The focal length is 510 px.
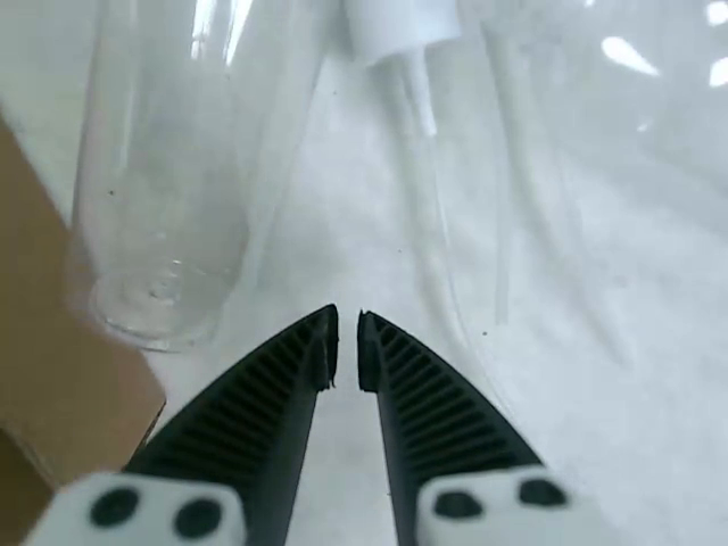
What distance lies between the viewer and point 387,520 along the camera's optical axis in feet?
0.591

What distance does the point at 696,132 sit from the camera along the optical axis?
13.3cm

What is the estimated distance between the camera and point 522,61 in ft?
0.426

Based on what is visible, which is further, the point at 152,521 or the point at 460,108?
the point at 460,108

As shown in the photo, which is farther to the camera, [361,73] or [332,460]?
[332,460]

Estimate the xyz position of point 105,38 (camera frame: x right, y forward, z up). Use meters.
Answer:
(-0.068, 0.130, 0.060)

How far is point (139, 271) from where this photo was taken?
5.87 inches

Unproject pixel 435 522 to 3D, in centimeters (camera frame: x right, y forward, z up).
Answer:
(0.9, 7.6, -3.7)

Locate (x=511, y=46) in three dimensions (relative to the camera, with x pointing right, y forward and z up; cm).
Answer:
(3.4, 12.9, 5.7)

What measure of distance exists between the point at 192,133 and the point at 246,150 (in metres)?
0.015

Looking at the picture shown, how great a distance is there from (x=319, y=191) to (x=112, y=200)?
5.7cm

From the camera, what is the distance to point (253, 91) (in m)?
0.134

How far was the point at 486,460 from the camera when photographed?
0.090 meters

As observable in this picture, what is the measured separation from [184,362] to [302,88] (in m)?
0.090

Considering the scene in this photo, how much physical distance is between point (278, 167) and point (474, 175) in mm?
53

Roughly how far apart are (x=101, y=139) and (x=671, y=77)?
148 millimetres

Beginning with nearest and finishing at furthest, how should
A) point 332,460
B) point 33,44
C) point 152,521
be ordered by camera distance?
point 152,521, point 33,44, point 332,460

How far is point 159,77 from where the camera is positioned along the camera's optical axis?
0.438ft

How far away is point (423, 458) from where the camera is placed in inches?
3.60

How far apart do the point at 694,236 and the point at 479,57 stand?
0.252ft

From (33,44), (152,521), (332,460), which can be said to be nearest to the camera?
(152,521)

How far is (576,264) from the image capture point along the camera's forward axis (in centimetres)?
14.6

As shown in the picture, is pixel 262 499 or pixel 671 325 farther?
pixel 671 325
